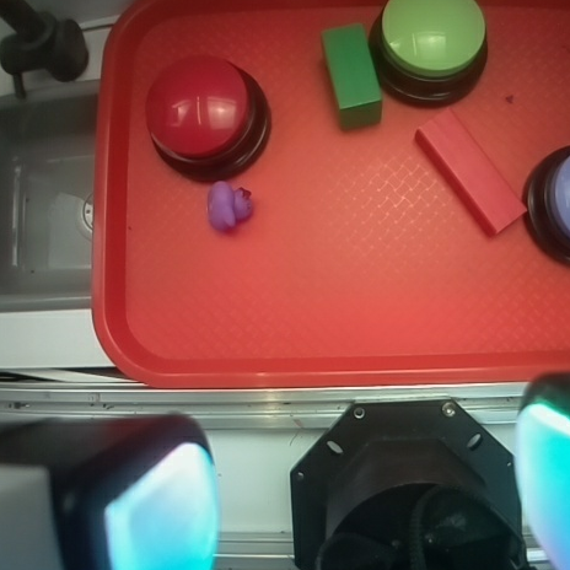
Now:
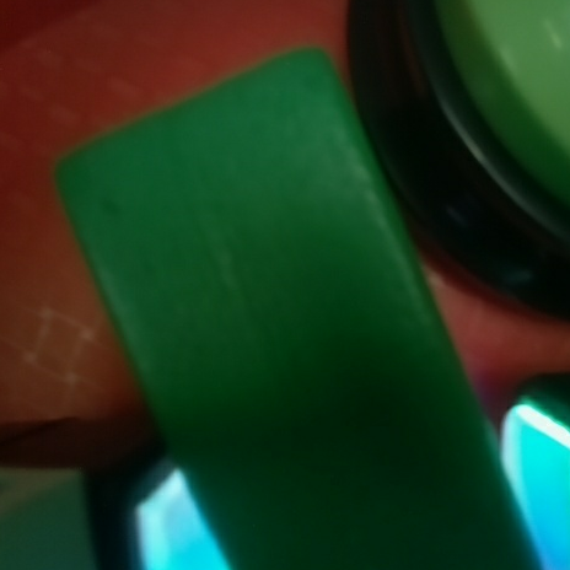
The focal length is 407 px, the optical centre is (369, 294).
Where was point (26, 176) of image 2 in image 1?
[296, 37]
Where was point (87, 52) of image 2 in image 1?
[318, 17]
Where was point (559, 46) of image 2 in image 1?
[394, 32]
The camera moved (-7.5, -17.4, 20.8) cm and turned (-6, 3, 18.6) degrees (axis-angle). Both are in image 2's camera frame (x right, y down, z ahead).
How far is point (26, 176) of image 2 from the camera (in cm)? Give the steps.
Same point in image 1: (296, 37)
Lens distortion: too large to triangulate
Depth ≈ 6.4 cm
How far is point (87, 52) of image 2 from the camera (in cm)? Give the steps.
Same point in image 1: (318, 17)
Lens distortion: too large to triangulate
Depth ≈ 6.4 cm
